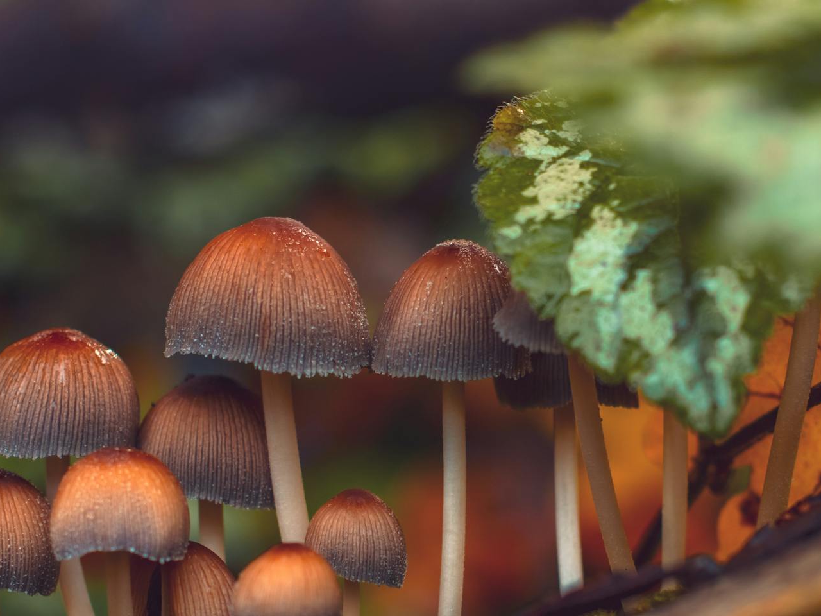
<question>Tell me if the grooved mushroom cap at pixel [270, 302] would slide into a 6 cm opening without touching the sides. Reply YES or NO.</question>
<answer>YES</answer>
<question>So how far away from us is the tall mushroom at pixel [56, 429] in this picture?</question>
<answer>20.8 cm</answer>
